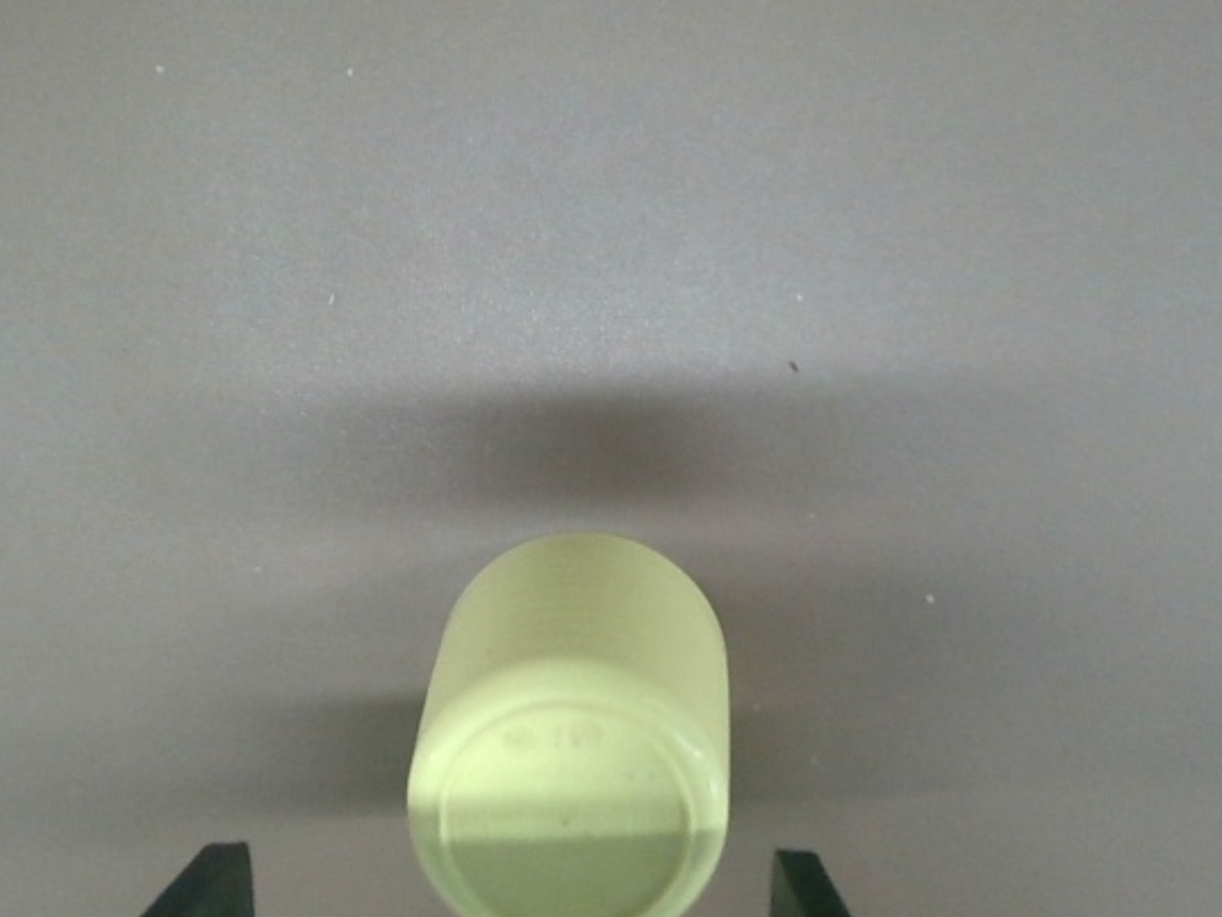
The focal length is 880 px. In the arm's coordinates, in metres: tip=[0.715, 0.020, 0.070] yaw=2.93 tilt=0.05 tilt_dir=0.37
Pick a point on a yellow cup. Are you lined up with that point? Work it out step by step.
Yellow cup: pixel (570, 763)
Where the gripper would land: (521, 870)
Gap right in the picture ≈ 0.011 m
Gap up in the picture ≈ 0.027 m
Picture right, in the arm's axes = (cos(yaw), sin(yaw)) = (cos(2.93), sin(2.93)) = (-0.978, 0.210)
Picture up, in the arm's axes = (-sin(yaw), cos(yaw)) = (-0.210, -0.978)
Move = gap right * picture right + gap up * picture up = 0.011 * (-0.978, 0.210) + 0.027 * (-0.210, -0.978) = (-0.016, -0.024) m
New position = tip + move = (0.715, 0.020) + (-0.016, -0.024) = (0.699, -0.004) m
Length of the move = sqrt((-0.016)^2 + (-0.024)^2) = 0.029 m
Lined up (within 0.02 m)? 0.029 >= 0.02, so no
